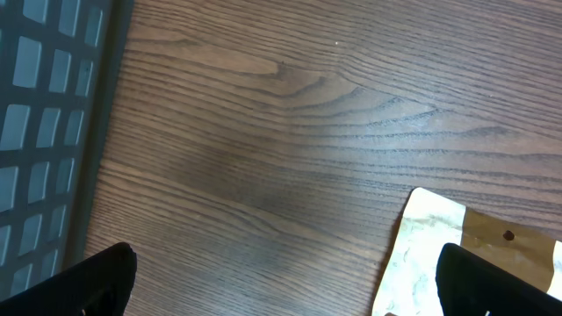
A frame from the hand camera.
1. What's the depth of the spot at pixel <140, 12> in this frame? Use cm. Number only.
24.7
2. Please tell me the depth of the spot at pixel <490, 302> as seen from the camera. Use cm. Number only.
7.0
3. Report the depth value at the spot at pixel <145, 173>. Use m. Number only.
0.256
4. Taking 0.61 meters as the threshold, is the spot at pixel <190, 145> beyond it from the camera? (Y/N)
N
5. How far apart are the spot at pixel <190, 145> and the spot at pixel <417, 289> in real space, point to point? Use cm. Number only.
22.8
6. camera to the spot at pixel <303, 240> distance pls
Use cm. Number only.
24.5
